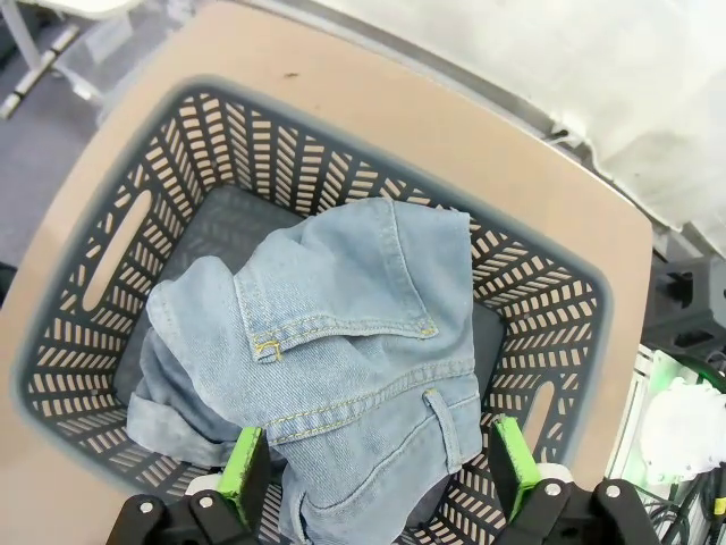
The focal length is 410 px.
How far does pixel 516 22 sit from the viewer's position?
1077 mm

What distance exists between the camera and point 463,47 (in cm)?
126.5

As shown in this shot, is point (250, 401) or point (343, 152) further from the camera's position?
point (343, 152)

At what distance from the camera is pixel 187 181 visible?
0.265 meters

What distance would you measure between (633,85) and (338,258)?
1370mm

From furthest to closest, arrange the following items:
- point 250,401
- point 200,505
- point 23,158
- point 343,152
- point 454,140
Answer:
point 23,158 > point 454,140 > point 343,152 > point 250,401 > point 200,505

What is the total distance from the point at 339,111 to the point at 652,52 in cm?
118.8

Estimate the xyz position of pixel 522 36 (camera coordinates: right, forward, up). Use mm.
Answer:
(526, 1116, 782)

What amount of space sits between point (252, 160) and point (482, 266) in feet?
0.562

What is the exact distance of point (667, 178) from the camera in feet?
4.184

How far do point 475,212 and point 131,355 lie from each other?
0.265m

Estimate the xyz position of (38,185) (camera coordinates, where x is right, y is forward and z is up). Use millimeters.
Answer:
(-1110, 1073, 310)

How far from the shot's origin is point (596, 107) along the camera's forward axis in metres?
1.201

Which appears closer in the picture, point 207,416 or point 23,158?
point 207,416

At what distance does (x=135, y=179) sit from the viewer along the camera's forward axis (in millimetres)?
204

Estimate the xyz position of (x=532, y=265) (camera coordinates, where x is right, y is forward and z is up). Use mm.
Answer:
(108, 246, 7)

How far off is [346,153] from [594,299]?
7.00 inches

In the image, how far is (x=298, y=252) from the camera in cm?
21.4

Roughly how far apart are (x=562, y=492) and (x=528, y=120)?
1.592 m

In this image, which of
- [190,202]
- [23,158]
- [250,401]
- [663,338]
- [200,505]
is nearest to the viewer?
[200,505]

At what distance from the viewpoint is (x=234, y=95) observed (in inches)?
8.19

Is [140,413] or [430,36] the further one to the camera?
[430,36]

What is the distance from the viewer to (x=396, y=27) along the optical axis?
4.290 feet
